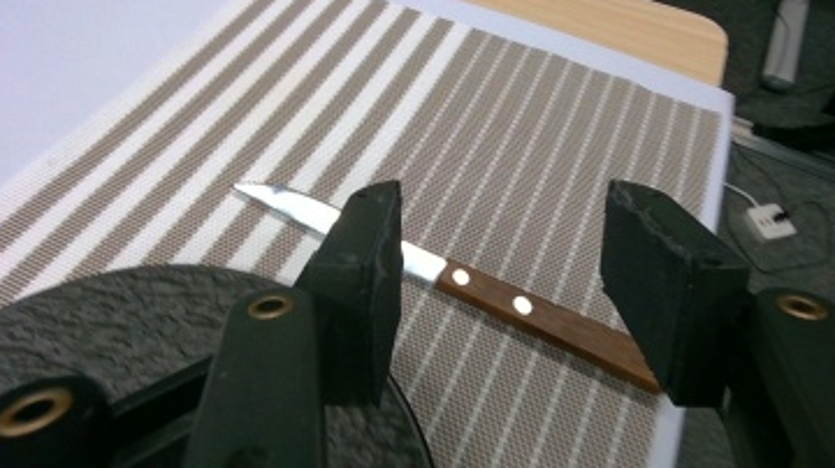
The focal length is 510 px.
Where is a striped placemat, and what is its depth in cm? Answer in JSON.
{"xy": [332, 91], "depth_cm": 27.6}
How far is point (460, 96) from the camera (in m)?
0.277
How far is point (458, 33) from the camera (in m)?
0.306
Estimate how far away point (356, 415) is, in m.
0.168
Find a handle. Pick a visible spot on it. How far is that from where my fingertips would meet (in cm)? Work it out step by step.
Where the fingertips would meet: at (500, 218), depth ~ 11.2 cm
Handle: at (571, 332), depth ~ 19.7 cm
Ahead = object depth - fingertip depth = 19.7 - 11.2 = 8.5 cm
Right of the fingertips ~ 3.4 cm
Down from the fingertips ~ 5.0 cm
Straight-line distance = sqrt(ahead**2 + right**2 + down**2) = sqrt(8.5**2 + 3.4**2 + 5.0**2) = 10.4 cm
